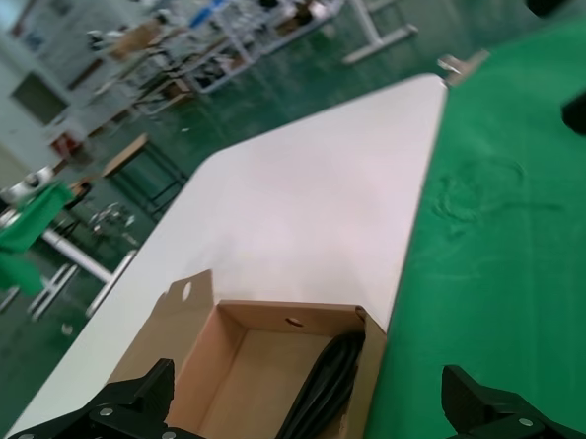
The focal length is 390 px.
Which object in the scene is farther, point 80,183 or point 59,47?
point 59,47

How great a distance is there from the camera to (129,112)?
541.9cm

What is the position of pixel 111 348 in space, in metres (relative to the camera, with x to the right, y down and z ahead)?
(-0.287, 0.205, 0.605)

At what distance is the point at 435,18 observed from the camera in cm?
284.8

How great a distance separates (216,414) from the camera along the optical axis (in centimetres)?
38.7

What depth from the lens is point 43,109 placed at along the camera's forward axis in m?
5.490

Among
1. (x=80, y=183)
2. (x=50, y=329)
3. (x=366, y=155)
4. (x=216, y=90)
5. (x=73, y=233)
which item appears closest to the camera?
(x=366, y=155)

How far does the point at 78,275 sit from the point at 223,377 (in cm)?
337.1

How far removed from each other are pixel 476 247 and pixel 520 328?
0.295 ft

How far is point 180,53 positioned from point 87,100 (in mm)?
1847

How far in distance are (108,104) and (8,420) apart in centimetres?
434.2

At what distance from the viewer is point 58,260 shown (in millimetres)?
3528

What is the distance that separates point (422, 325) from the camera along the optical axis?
1.110 ft

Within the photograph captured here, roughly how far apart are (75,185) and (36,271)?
4.078ft

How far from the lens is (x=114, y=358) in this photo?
57.9 cm

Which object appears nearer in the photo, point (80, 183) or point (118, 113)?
point (80, 183)

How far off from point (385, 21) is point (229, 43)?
1.788 m

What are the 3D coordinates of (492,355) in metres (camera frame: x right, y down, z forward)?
(0.150, 0.102, 0.289)

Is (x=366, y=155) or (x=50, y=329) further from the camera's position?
(x=50, y=329)

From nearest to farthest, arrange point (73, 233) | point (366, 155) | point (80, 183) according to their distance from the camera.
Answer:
point (366, 155) < point (80, 183) < point (73, 233)

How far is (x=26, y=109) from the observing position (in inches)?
214.25

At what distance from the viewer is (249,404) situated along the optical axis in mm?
373

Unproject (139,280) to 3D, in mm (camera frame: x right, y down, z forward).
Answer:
(-285, 114, 713)
